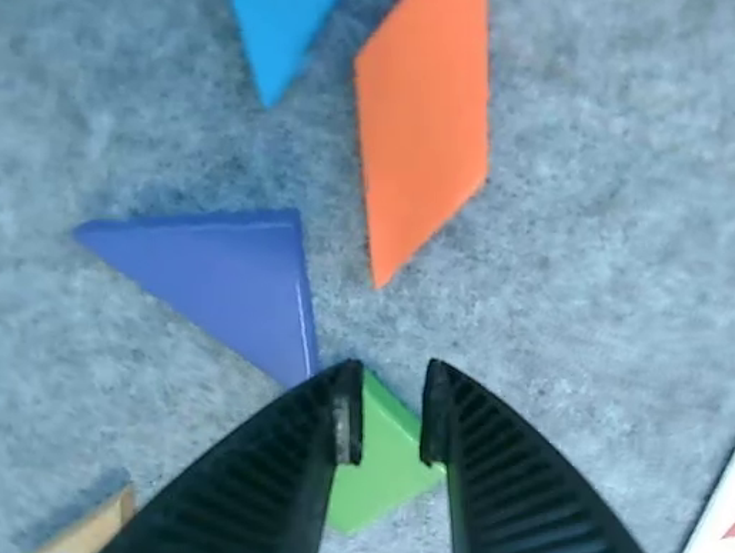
Operator: Estimate the distance from the camera to the orange parallelogram near x=426, y=105. (Unit: centimeters)
Robot: The camera is 12.3 cm from the orange parallelogram near x=426, y=105.
Operator: Compared with the point at x=156, y=47, is the point at x=597, y=512 farther from the camera?
Robot: No
Operator: Nearer to camera: the point at x=555, y=495, or the point at x=333, y=289?
Robot: The point at x=555, y=495 is nearer.
